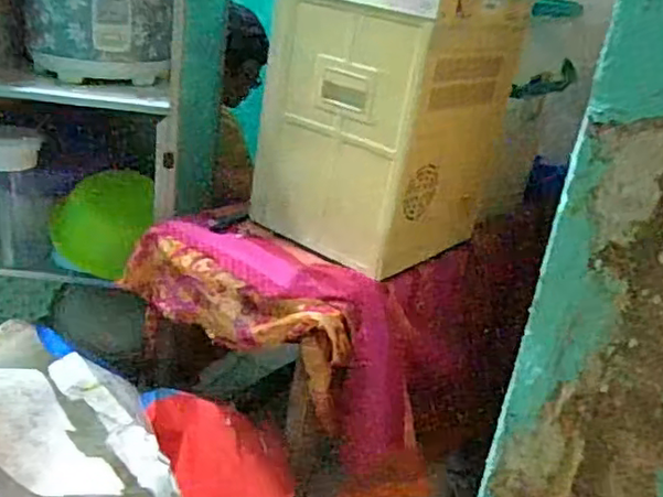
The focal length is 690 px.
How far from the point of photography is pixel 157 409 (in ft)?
3.624

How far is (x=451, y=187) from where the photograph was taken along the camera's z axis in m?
1.064

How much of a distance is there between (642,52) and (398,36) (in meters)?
0.628

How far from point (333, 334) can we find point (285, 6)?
19.45 inches

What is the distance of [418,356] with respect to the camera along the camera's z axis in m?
1.077

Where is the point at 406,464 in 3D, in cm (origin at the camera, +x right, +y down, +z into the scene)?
(11.1, 32.5, 104.6)

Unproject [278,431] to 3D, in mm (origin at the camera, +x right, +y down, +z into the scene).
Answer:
(-84, 285, 1074)

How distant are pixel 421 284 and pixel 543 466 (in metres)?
0.692

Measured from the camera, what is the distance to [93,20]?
1159 millimetres

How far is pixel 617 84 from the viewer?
1.051 feet

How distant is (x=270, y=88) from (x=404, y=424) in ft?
1.841

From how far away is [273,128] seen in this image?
1.109 meters

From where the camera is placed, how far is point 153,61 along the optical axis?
124.1 cm

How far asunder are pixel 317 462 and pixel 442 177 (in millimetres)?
468

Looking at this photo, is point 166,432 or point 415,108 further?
point 166,432

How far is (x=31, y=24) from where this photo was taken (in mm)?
1125

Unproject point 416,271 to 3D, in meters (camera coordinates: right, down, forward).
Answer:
(0.132, 0.036, 1.086)

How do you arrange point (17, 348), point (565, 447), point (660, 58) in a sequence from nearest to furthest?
point (660, 58)
point (565, 447)
point (17, 348)

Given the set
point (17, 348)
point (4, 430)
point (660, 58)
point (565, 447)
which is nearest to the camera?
point (660, 58)

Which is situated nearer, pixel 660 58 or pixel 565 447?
pixel 660 58

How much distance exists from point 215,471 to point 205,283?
1.086ft

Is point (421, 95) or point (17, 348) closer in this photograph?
point (421, 95)

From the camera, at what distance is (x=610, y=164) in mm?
331
